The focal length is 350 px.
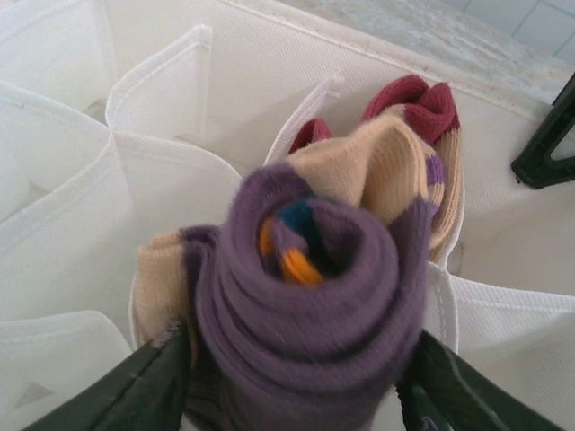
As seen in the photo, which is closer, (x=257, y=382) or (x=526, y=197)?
(x=257, y=382)

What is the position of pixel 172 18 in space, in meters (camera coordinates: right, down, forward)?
(-0.060, -0.105, 0.185)

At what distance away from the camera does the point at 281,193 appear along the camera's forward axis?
0.084m

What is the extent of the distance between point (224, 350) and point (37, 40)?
191 millimetres

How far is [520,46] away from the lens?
0.436 metres

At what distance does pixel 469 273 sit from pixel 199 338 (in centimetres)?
18.9

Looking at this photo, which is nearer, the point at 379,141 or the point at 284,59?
the point at 379,141

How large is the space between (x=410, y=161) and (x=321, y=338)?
4.4 cm

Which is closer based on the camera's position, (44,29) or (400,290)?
(400,290)

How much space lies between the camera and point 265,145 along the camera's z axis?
21.4 centimetres

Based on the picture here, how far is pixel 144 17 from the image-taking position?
0.188 metres

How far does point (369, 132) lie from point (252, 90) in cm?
12.4

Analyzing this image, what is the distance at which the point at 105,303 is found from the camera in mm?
170

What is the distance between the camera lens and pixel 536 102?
0.158 metres

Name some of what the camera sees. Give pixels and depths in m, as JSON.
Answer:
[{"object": "beige sock", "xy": [386, 162], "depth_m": 0.086}, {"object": "purple sock", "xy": [305, 306], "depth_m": 0.062}]

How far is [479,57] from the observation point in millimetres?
398

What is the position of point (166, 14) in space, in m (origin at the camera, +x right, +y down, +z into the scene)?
(-0.063, -0.107, 0.184)

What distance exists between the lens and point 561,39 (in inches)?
18.23
